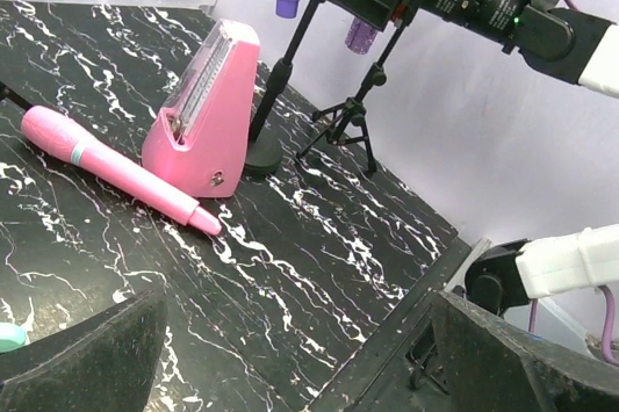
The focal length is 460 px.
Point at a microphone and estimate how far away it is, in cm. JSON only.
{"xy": [49, 129], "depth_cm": 47.3}
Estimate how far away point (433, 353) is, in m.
0.549
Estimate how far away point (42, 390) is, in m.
0.078
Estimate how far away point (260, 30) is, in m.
0.937
